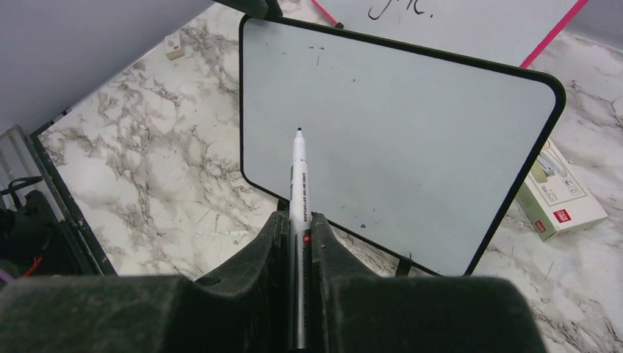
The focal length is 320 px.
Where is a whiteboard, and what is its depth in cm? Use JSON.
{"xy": [427, 126], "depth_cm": 27.1}
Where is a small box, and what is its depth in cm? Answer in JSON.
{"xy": [563, 209], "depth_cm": 32.9}
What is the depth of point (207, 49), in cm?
61.3
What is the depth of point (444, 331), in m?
0.03
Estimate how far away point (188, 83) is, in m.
0.58
